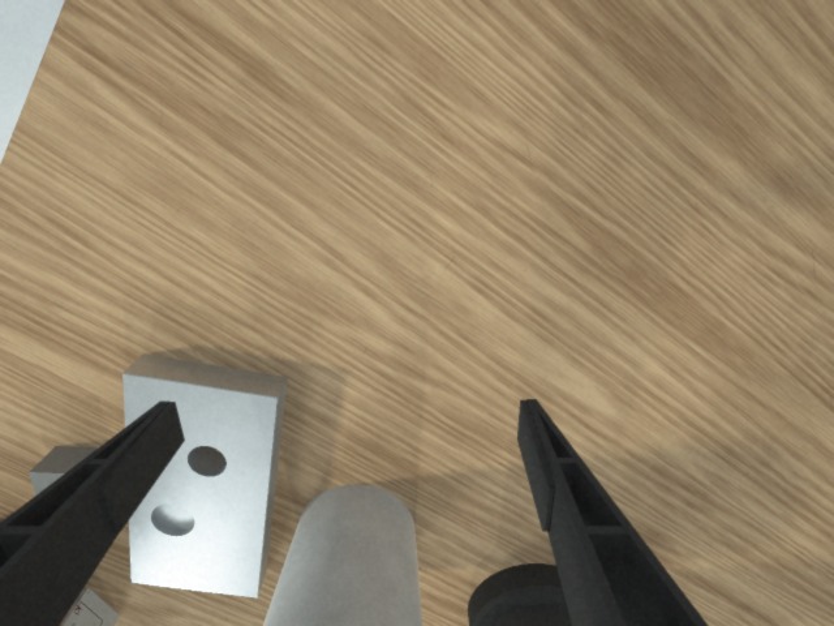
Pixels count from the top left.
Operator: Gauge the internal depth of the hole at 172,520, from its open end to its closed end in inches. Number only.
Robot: 0.2
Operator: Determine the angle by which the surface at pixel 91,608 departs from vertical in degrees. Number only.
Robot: 0
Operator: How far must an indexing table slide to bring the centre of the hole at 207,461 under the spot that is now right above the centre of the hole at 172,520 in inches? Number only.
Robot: 2.0
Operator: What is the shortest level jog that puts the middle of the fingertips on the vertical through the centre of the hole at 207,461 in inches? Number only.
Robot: 5.6
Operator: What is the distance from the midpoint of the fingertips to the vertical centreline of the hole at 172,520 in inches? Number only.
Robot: 7.5
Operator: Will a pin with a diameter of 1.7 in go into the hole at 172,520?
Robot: no
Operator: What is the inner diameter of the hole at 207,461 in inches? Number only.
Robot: 0.9
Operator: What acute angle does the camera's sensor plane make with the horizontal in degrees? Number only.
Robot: 23
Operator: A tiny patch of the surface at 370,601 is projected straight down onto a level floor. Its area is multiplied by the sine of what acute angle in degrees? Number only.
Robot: 3
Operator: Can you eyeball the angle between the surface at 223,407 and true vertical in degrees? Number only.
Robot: 90
